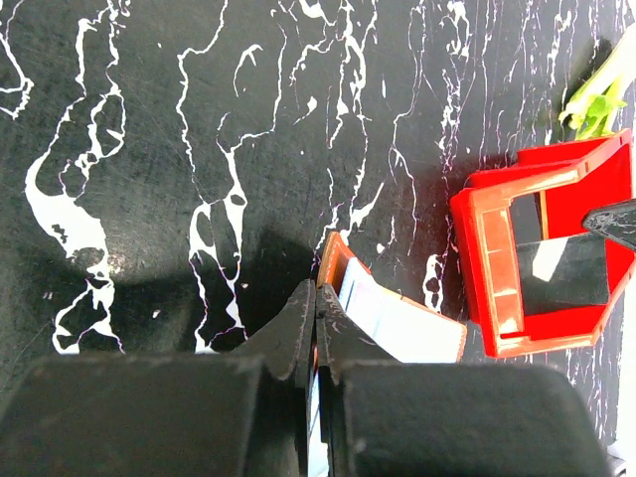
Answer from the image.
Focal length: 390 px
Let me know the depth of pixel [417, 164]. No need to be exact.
254 millimeters

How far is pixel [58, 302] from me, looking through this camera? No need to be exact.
126 millimeters

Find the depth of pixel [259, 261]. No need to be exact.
177 millimeters

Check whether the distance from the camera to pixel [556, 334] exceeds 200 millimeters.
yep

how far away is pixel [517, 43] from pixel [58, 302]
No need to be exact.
406 millimeters

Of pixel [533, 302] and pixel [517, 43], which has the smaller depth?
pixel [533, 302]

